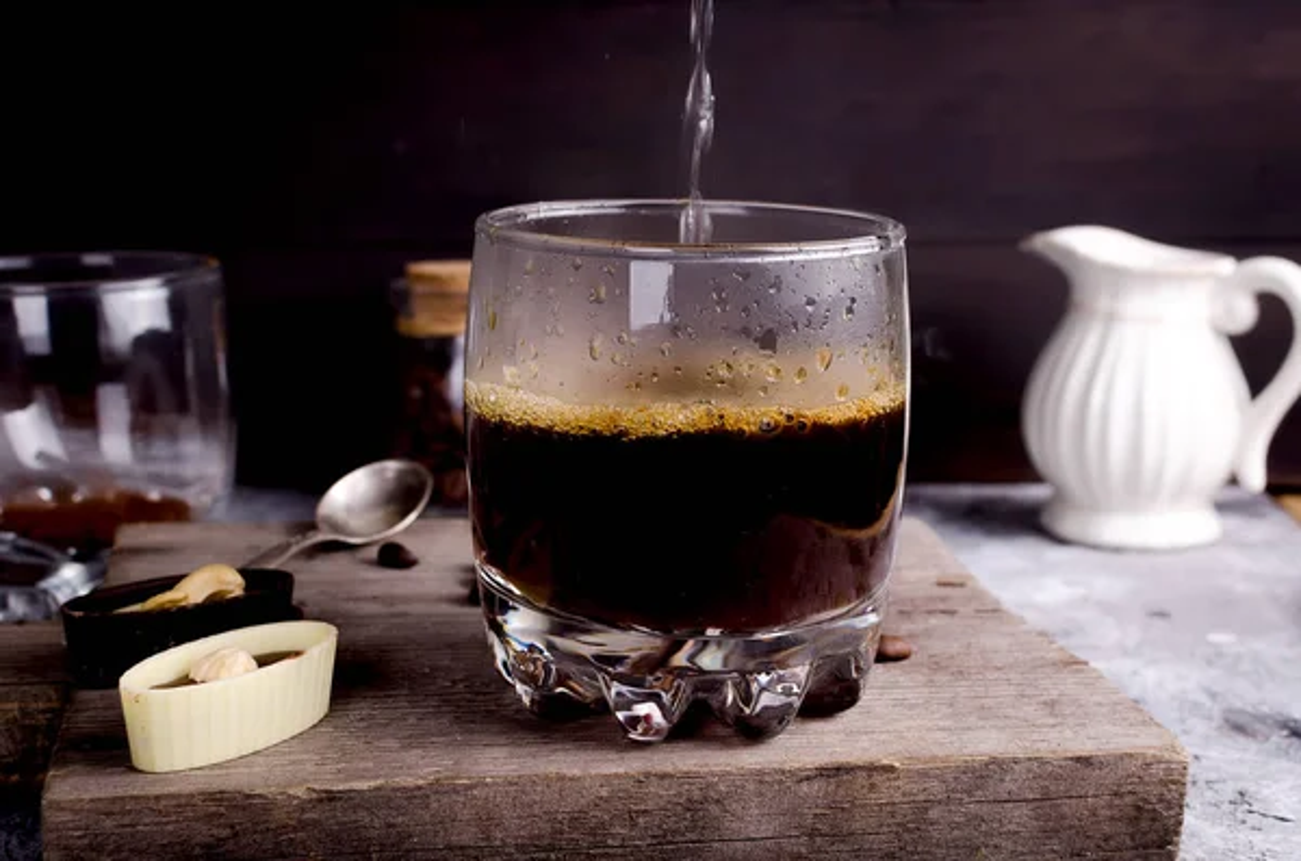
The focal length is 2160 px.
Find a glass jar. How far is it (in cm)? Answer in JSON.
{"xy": [432, 374], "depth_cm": 56.7}
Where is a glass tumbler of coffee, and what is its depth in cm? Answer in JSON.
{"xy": [684, 454], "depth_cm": 38.3}
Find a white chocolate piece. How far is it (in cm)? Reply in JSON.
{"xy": [230, 701], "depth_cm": 38.3}
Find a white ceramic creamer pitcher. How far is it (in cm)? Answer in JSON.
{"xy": [1150, 389], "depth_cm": 55.6}
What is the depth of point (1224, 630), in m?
0.505
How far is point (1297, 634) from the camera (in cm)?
50.4
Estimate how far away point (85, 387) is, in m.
0.520
